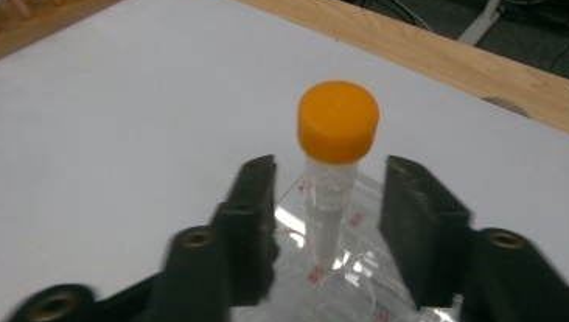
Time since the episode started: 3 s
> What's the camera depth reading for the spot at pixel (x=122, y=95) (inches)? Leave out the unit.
10.7
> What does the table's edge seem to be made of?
It seems to be made of light-coloured wood.
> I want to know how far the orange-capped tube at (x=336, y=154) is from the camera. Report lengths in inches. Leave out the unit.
3.3
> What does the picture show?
A black gripper is poised around a clear, orange-capped tube standing in a transparent holder on a white table.
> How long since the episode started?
It has been 3 s since the episode started.
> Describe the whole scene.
A clear tube with an orange cap stands upright in a transparent plastic holder with red markings, on a white tabletop with a wooden edge. Two black gripper fingers are positioned on either side of it. Some cables can be seen beyond the table's edge.
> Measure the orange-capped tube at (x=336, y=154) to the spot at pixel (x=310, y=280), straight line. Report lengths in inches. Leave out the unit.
4.3
